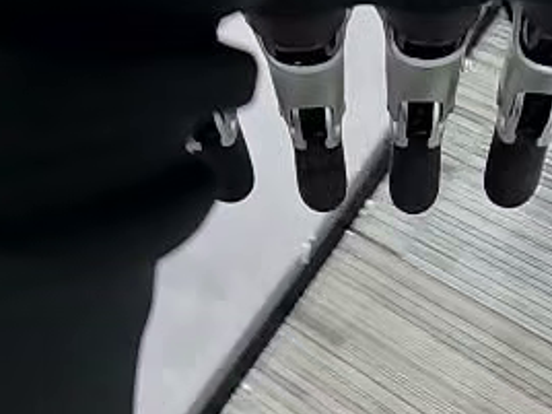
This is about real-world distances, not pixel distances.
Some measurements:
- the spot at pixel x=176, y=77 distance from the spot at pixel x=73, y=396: 35 mm
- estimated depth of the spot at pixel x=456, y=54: 135 mm
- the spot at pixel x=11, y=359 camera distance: 65 mm
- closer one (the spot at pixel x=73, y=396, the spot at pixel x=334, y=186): the spot at pixel x=73, y=396
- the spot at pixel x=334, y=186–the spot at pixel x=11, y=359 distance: 130 mm
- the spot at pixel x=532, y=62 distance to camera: 129 mm
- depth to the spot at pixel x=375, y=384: 664 mm
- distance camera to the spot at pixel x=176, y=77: 63 mm
